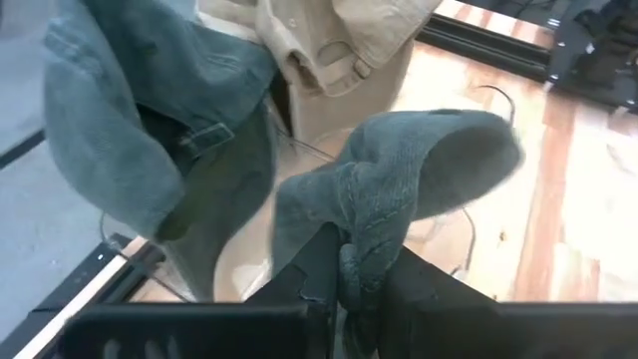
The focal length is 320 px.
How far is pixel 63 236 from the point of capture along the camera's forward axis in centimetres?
120.1

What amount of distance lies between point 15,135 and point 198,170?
70.28 inches

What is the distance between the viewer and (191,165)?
253mm

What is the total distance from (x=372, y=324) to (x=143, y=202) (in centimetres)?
11.1

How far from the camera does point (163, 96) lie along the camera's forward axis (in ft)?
0.723

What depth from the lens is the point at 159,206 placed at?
142 millimetres

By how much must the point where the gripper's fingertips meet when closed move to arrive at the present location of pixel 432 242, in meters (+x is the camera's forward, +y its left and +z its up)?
(0.243, -0.111, -0.047)

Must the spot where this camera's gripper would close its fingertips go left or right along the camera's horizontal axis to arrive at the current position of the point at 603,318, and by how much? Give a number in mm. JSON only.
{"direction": "right", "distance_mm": 21}

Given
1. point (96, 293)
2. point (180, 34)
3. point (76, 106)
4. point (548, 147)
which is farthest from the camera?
point (548, 147)

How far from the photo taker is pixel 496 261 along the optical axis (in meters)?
0.345

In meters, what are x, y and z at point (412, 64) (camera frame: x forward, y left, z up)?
(0.536, -0.152, 0.197)

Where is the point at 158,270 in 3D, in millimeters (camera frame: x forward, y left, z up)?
(319, 162, -88)

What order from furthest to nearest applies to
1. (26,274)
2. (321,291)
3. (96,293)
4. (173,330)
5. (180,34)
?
1. (26,274)
2. (96,293)
3. (180,34)
4. (321,291)
5. (173,330)

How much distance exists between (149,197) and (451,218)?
32.5cm

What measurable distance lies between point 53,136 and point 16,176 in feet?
5.434

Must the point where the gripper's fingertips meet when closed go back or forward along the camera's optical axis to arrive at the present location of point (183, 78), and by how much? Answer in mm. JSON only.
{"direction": "forward", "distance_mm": 109}

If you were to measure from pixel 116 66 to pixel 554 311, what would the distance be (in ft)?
0.641

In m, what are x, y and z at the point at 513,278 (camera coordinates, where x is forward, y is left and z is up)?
(0.335, -0.201, -0.101)

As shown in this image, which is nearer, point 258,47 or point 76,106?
point 76,106

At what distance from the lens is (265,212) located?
0.362m

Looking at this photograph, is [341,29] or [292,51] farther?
[341,29]

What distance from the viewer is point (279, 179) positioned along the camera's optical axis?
0.387m

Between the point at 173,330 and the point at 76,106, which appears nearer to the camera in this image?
the point at 173,330

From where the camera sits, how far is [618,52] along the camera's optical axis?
0.456m

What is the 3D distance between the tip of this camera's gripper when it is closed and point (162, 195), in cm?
8.9

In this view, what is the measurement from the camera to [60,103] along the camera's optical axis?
0.146 m

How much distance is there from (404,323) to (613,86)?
2.051 feet
